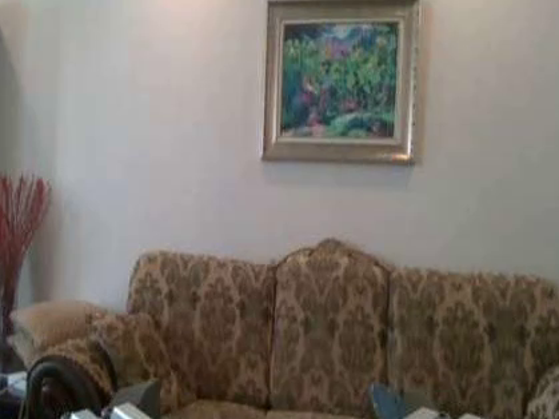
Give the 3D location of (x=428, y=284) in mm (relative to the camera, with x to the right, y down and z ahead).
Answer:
(667, 258, 2014)

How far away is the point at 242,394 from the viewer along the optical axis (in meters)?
1.96

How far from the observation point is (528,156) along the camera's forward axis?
7.525 ft

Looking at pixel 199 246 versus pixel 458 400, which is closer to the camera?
pixel 458 400

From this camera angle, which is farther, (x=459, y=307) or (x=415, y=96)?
(x=415, y=96)

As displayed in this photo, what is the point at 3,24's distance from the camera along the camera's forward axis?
2.65 metres

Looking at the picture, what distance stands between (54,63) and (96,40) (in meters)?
0.30

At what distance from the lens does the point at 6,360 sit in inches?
79.36

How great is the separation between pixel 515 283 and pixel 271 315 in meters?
1.08

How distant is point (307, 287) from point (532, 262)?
1.13 meters

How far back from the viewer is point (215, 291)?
2084 mm

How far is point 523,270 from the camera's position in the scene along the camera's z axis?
88.42 inches

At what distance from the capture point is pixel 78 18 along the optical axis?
2593mm

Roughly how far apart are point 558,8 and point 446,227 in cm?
96.5

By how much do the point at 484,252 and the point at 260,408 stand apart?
50.09 inches

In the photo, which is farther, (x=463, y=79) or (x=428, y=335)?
(x=463, y=79)

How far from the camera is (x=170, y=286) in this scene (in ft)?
6.91

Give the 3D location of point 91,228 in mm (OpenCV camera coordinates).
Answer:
(-1126, 85, 2492)

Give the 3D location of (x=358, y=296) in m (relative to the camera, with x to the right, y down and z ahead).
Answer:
(0.358, 0.306, 2.039)

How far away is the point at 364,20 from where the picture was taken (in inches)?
93.96

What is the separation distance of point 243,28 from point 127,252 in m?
1.17
